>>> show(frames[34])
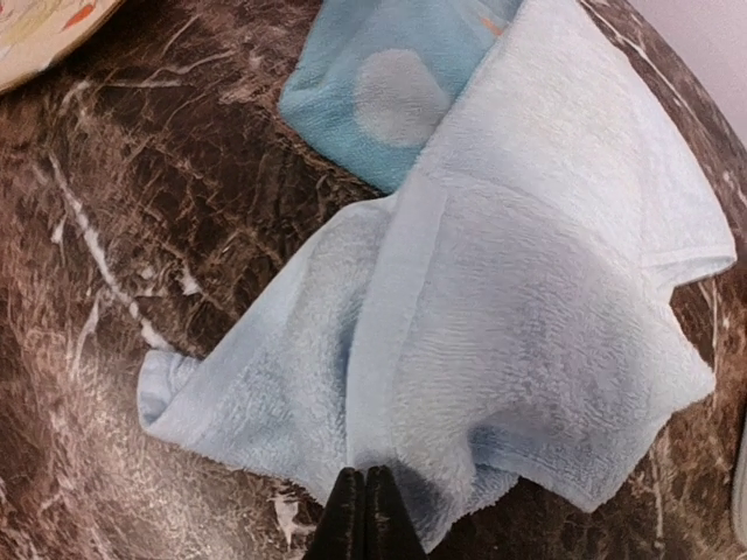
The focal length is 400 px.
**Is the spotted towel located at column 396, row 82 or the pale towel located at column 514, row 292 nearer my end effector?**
the pale towel

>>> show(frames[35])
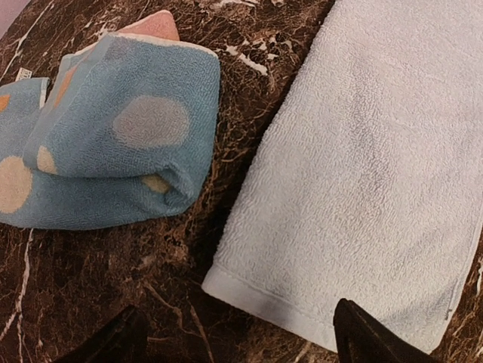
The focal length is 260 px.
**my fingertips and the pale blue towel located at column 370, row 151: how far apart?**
12.0 cm

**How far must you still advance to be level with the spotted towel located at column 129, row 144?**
6.4 cm

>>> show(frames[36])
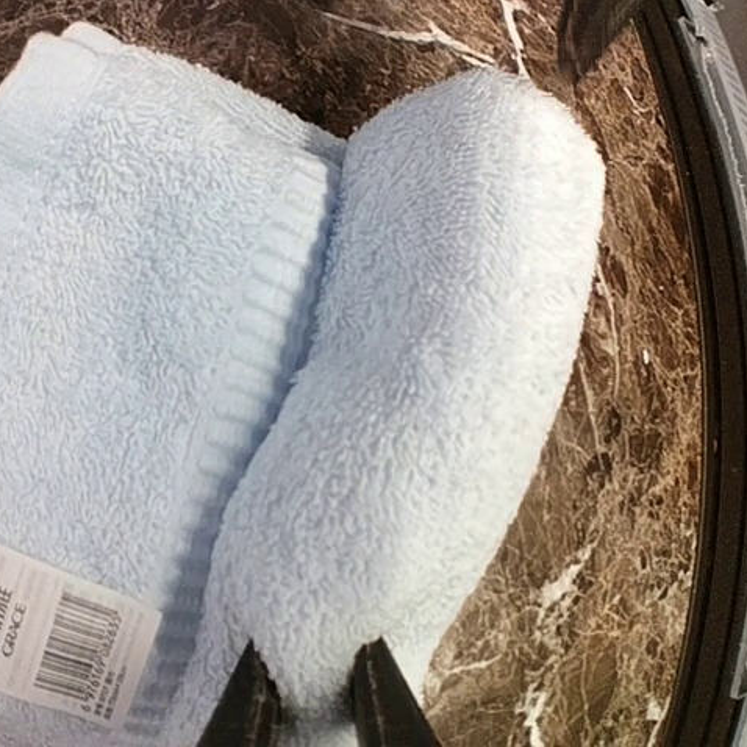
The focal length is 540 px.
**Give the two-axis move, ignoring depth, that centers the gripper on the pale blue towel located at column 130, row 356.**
left: 3.6 cm, up: 4.9 cm

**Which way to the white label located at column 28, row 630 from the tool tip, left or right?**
left

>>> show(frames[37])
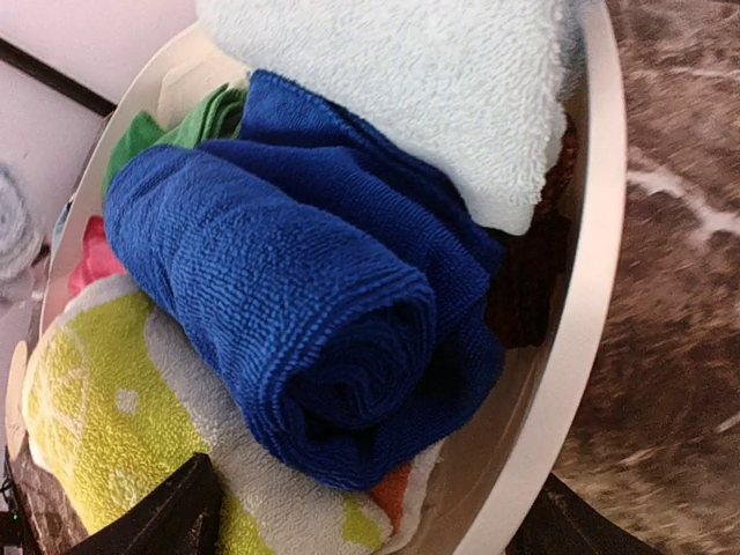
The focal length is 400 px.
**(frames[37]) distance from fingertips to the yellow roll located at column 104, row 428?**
7.2 cm

